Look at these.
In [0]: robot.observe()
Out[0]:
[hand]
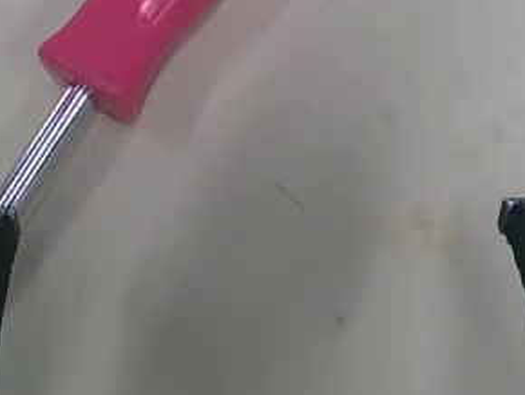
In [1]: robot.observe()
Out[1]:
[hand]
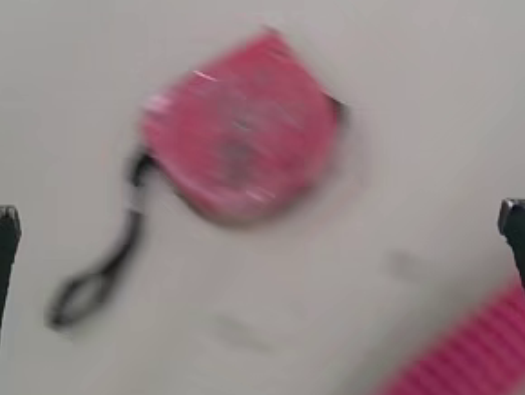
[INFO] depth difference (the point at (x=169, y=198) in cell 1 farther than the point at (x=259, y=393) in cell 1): 36 mm
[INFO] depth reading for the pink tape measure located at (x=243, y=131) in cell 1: 229 mm
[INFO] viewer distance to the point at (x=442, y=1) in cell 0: 140 mm
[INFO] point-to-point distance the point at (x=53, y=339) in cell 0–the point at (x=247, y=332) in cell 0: 33 mm
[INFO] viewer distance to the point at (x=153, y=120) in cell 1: 232 mm
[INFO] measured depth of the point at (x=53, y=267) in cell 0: 120 mm
